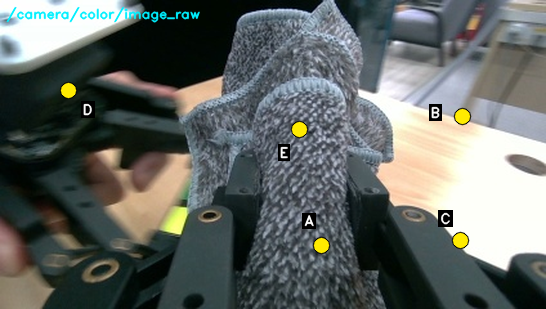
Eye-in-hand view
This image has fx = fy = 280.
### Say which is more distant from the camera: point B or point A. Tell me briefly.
The more distant is point B.

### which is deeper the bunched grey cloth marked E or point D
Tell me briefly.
I'd go with point D.

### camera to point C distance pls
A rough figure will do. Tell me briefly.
0.26 meters or so.

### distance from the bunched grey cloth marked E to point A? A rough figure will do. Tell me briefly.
It's about 0.03 meters.

